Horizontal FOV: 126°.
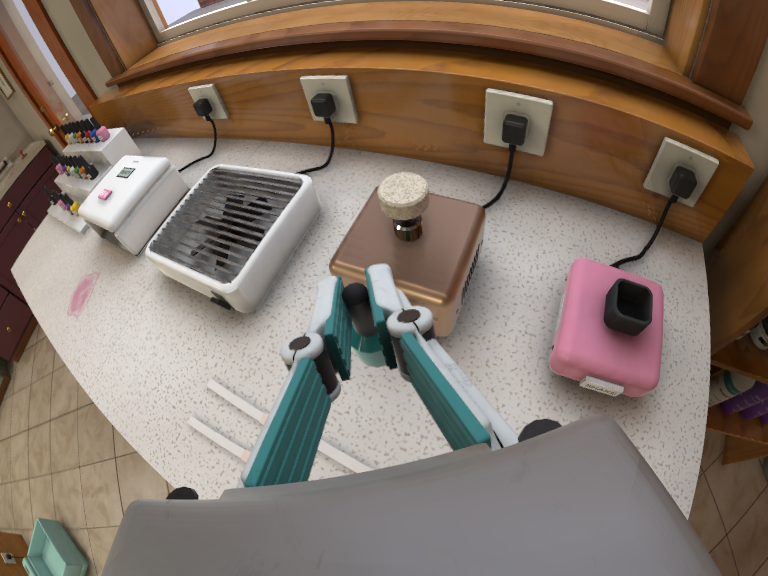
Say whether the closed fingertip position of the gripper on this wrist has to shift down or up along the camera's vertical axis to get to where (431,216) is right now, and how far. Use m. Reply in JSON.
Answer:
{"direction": "up", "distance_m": 0.081}

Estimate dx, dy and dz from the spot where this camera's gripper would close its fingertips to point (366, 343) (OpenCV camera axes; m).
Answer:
(0.002, 0.022, 0.021)

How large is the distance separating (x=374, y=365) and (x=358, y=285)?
7.0cm

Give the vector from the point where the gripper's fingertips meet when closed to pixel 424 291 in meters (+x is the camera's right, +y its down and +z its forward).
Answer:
(0.048, -0.006, 0.133)

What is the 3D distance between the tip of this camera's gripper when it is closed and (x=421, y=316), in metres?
0.055

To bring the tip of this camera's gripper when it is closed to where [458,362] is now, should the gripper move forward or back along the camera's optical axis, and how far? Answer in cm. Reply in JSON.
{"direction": "forward", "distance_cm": 18.5}

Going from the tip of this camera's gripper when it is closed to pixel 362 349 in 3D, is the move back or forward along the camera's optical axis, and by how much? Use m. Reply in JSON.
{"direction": "forward", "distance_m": 0.023}

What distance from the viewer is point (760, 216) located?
30.7 cm

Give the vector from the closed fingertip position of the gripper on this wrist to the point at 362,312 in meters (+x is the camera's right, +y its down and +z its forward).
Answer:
(0.002, 0.003, -0.003)

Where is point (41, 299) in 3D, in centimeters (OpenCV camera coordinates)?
(-80.0, 2.7, 53.8)

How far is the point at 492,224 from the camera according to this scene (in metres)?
0.442

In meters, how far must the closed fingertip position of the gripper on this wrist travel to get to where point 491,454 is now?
0.128

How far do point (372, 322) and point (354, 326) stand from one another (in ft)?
0.040

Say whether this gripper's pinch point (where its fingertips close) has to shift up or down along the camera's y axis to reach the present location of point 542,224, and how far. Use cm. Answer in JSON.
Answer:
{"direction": "up", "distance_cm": 9.4}

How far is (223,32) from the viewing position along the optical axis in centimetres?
59.0

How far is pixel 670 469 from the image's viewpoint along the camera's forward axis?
24.9 cm

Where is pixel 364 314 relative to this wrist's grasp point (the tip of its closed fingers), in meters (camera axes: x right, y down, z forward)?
(0.003, 0.004, -0.001)

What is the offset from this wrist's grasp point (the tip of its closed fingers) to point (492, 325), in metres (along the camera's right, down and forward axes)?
(0.132, 0.033, 0.200)

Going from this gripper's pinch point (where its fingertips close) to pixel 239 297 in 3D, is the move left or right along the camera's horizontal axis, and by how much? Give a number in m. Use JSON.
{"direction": "left", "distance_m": 0.159}
